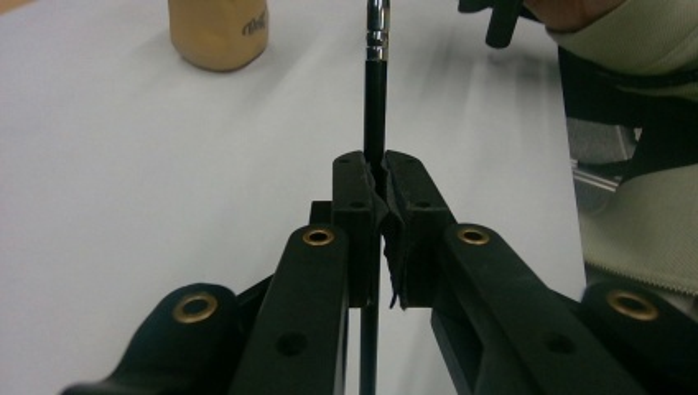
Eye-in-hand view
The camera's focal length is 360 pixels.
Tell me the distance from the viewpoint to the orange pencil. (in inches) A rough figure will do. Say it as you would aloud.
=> Not in view.
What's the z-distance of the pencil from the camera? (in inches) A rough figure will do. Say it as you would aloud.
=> Four inches.
